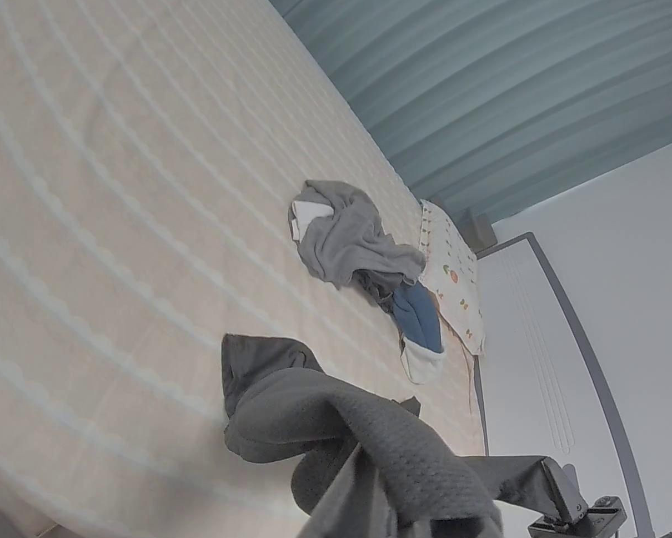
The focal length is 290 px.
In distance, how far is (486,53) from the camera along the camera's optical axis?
1121mm

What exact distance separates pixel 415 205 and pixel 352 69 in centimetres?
81.7

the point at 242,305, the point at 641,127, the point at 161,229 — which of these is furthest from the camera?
the point at 641,127

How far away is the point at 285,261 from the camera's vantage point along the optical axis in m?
0.51

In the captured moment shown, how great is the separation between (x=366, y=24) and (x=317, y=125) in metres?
0.89

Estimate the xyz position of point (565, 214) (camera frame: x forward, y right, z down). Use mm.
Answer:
(1257, 1245, -324)

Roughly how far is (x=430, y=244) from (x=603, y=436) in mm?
893

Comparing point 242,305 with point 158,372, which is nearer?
point 158,372

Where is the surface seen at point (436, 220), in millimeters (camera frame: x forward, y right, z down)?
(1248, 449, -223)

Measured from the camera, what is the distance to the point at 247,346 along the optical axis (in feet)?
1.16

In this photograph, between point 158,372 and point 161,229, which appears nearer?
point 158,372

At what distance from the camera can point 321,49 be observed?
4.369ft

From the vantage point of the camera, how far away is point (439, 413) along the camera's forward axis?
26.50 inches

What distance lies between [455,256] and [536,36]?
48.65 inches

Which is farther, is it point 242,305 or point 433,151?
point 433,151

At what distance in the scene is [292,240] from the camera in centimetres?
54.2

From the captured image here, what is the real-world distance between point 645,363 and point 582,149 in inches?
51.83

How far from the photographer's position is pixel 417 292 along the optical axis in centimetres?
66.4

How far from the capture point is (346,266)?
0.54 m

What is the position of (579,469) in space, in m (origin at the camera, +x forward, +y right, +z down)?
(0.495, 0.637, 0.555)

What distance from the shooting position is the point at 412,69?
1.28m

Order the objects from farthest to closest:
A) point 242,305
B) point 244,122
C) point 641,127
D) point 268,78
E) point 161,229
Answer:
point 641,127 > point 268,78 > point 244,122 > point 242,305 > point 161,229

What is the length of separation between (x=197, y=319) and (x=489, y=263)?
1425mm
